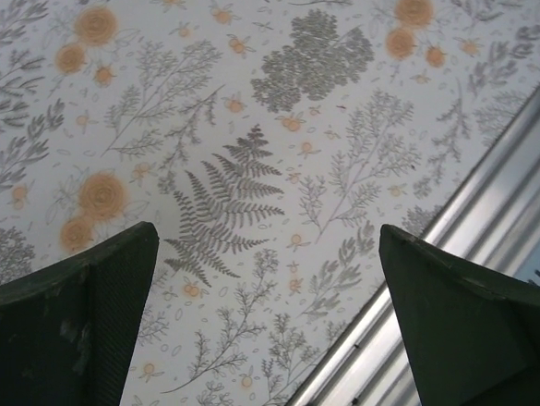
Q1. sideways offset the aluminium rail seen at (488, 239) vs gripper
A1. right 21.6 centimeters

